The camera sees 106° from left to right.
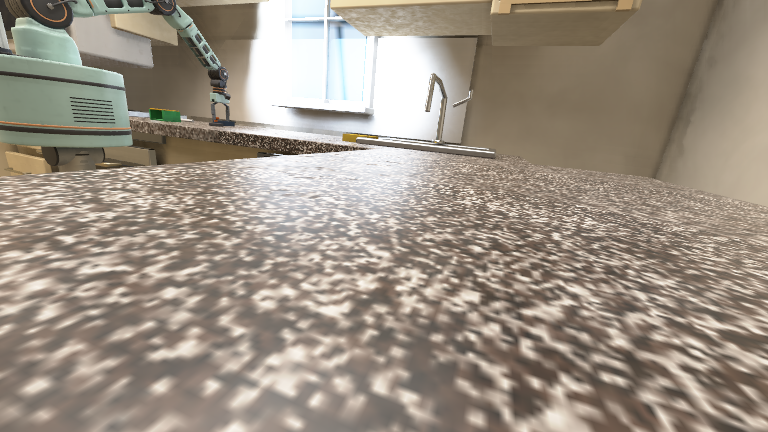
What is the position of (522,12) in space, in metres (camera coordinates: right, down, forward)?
(0.516, -0.758, 1.093)

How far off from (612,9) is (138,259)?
56.86 inches

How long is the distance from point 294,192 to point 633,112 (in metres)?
1.958

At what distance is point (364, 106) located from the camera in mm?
1859

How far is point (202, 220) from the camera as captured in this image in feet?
0.660

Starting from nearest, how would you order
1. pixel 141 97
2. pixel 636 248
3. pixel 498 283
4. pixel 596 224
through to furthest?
pixel 498 283 < pixel 636 248 < pixel 596 224 < pixel 141 97

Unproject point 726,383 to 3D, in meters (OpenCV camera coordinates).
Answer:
(0.115, 0.056, 0.098)

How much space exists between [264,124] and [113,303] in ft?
8.375

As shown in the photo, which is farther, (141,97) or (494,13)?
(141,97)

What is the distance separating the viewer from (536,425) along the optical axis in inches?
3.05

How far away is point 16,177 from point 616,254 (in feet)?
1.651

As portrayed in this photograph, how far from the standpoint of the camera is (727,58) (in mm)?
1226

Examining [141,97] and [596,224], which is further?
[141,97]

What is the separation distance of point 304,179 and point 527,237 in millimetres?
269

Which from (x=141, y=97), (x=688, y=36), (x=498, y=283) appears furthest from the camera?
(x=141, y=97)

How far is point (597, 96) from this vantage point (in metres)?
1.590

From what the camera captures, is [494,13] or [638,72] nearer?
[494,13]

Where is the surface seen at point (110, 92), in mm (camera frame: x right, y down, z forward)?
(-964, -435, 1034)

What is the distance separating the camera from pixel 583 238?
242 millimetres

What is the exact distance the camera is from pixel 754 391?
0.315 feet

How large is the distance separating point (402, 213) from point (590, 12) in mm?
1264

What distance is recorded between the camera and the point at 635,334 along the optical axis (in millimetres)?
120

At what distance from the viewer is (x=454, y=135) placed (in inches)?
73.75
